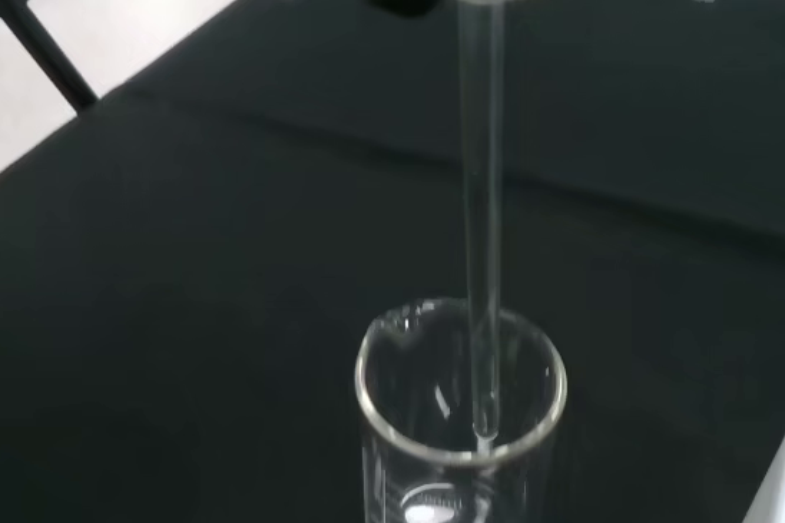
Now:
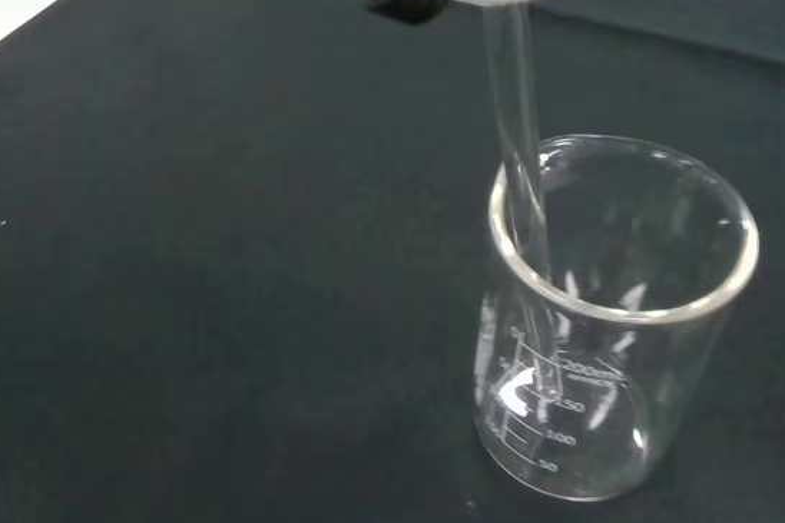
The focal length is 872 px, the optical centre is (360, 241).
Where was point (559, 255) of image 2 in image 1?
[428, 395]
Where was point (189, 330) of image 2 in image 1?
[122, 465]
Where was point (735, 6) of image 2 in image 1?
[617, 151]
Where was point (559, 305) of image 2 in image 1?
[401, 448]
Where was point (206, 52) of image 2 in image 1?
[151, 204]
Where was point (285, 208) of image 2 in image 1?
[214, 348]
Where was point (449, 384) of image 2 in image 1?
[348, 508]
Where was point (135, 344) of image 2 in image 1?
[73, 480]
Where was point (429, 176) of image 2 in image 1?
[342, 315]
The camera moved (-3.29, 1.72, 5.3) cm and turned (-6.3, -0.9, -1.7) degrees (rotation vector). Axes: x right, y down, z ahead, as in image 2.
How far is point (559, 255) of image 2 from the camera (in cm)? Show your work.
Match in image 1: (428, 395)
Lens distortion: small
With the camera's turn undone = (428, 395) rotated by (6.3, 0.9, 1.7) degrees = (438, 300)
Parallax in x = 438 − 559 = -121 px
Pixels from centre = 438 − 360 = 78 px
Depth = (focal length × move right − pixels from centre × move ahead) ÷ parallax = (872 × (-3.29) − 78 × 5.3) ÷ (-121) = (-2868.88 − 413.4) ÷ (-121) = -3282.28 ÷ (-121) = 27.1 cm
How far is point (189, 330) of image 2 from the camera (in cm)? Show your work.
Match in image 1: (122, 465)
Lens distortion: small
With the camera's turn undone = (122, 465) rotated by (6.3, 0.9, 1.7) degrees = (137, 358)
Parallax in x = 137 − 189 = -52 px
Pixels from centre = 137 − 360 = -223 px
Depth = (focal length × move right − pixels from centre × move ahead) ÷ parallax = (872 × (-3.29) − (-223) × 5.3) ÷ (-52) = (-2868.88 − (-1181.9)) ÷ (-52) = -1686.98 ÷ (-52) = 32.4 cm
